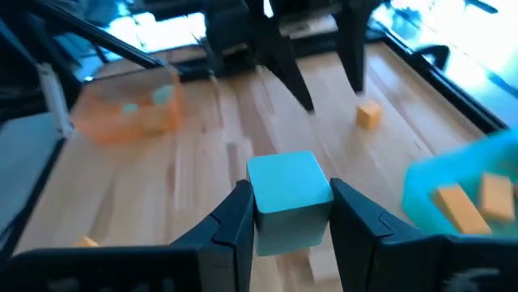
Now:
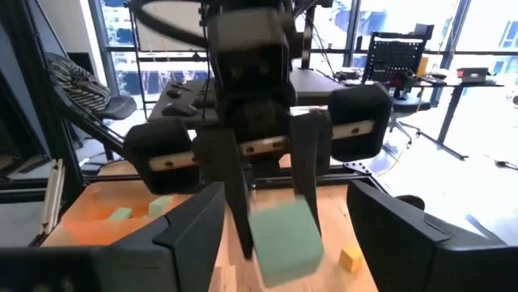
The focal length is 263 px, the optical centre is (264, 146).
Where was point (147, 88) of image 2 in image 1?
out of view
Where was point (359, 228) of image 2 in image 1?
on the gripper
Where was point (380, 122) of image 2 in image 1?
moved
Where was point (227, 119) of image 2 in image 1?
moved
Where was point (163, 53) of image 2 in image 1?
out of view
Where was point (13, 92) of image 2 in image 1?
out of view
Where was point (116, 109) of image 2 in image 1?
[99, 14]
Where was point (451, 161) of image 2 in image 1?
[482, 17]
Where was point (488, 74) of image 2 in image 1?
out of view
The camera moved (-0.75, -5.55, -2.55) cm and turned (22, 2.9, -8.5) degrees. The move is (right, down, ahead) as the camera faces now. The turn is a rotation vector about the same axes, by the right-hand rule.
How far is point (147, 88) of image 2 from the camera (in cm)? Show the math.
Same point in image 1: out of view, so can't triangulate
Depth by eye ≈ 331.3 cm
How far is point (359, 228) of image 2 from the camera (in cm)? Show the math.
Same point in image 1: it moves with the camera, so can't triangulate
Depth by eye ≈ 9.3 cm
